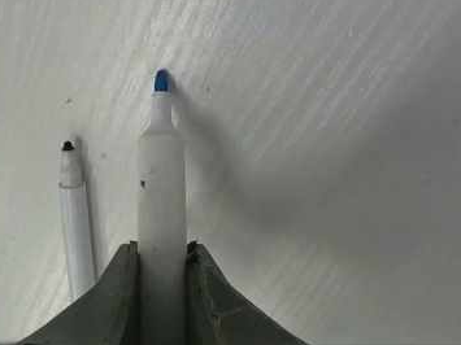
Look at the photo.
Query: gripper has to go left to reach the white pen at pixel (72, 186)? True or false?
Result: true
Query: How deep is the white pen at pixel (72, 186) relative to the fingertips, in the gripper's pointing direction?
Result: The forward offset of the white pen at pixel (72, 186) from the gripper's fingertips along the tool axis is 26 mm.
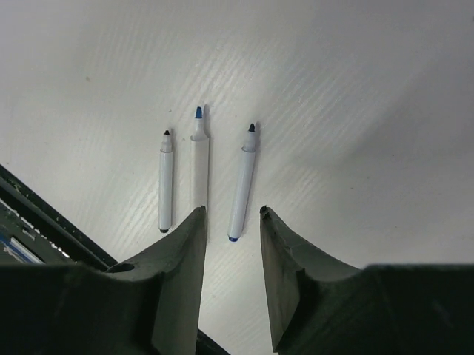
Query: How deep is the white marker pen at pixel (239, 207) relative to the fingertips, in the gripper's pointing direction?
Result: The forward offset of the white marker pen at pixel (239, 207) from the gripper's fingertips along the tool axis is 30 mm.
